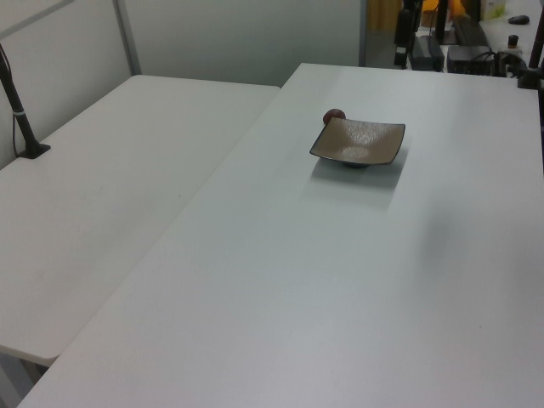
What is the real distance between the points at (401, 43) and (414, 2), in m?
0.07
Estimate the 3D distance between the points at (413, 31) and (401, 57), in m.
0.05
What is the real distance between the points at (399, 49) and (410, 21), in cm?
5.9
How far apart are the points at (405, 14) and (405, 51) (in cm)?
7.3
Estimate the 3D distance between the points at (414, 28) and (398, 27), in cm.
4.3
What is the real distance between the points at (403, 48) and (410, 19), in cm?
5.7
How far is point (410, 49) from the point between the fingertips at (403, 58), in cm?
4.5
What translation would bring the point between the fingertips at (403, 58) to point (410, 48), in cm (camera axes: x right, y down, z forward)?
2.1, -2.9, 2.7
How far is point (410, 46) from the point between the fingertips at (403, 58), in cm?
4.6
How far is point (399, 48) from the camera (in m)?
0.97
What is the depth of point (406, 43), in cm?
94.6
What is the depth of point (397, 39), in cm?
94.9
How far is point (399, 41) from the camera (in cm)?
95.1
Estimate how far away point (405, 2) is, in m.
0.94
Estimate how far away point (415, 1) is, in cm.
93.9
